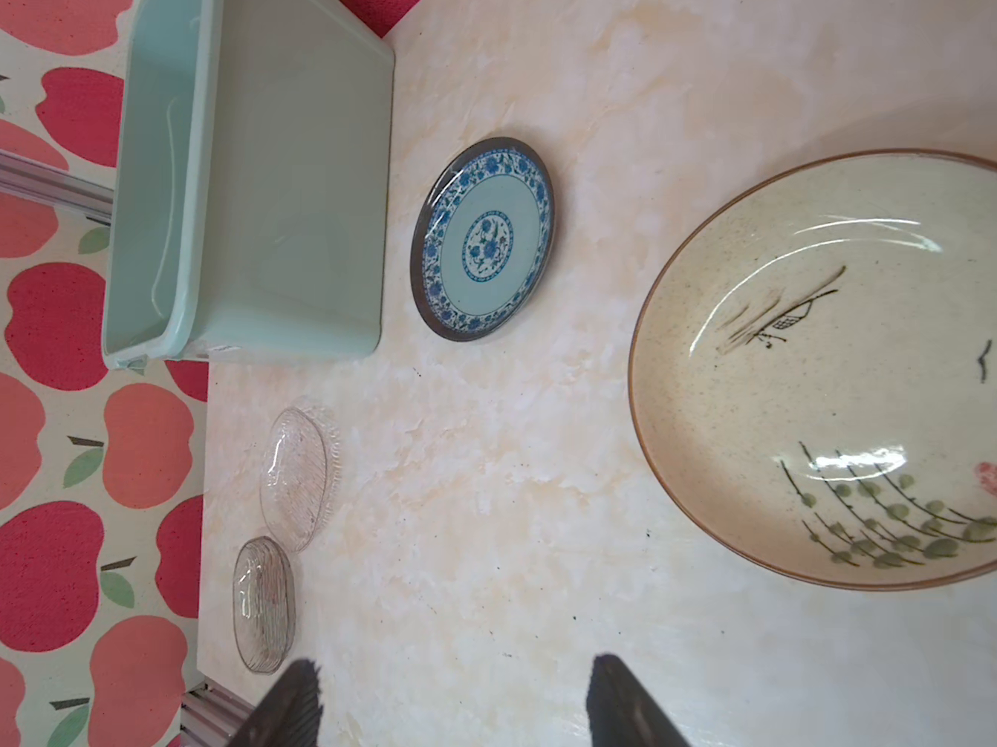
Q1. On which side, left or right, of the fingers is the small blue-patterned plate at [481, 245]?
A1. right

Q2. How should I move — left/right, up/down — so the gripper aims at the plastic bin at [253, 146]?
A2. 6.0 in left, 3.1 in up

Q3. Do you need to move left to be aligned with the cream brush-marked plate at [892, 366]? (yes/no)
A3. no

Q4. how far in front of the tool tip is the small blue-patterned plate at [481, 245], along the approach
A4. 14.1 in

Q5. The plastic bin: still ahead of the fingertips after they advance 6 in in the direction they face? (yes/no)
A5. yes

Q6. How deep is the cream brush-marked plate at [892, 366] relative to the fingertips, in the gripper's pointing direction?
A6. 5.6 in

